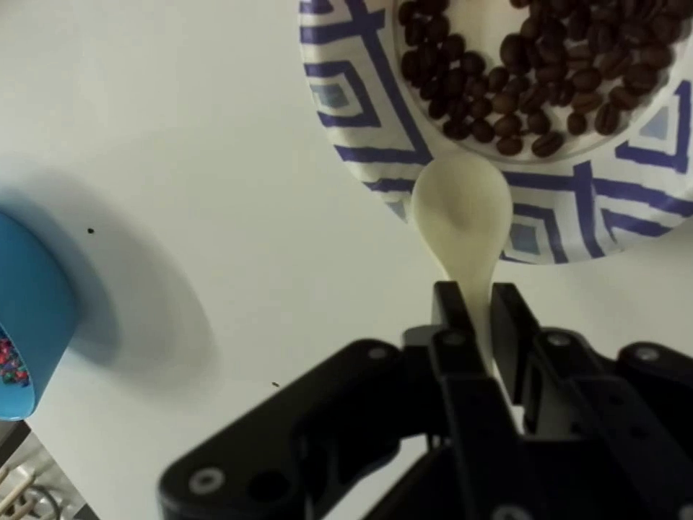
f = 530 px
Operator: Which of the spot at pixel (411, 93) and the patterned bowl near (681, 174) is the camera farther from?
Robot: It would be the spot at pixel (411, 93).
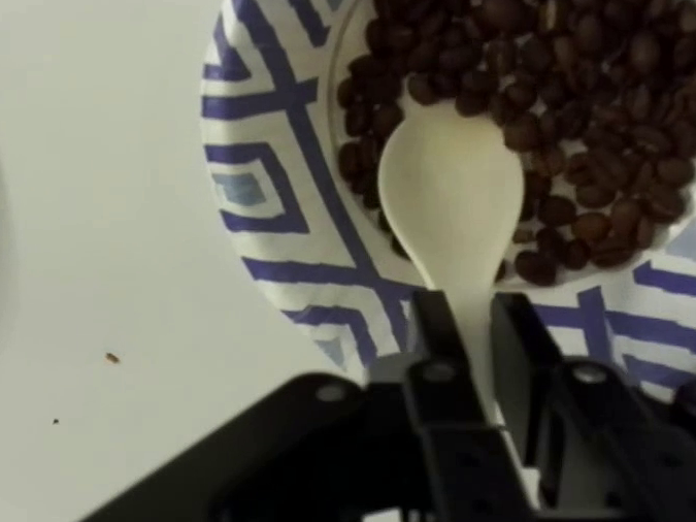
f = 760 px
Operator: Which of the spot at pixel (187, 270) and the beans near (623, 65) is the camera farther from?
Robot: It would be the spot at pixel (187, 270).
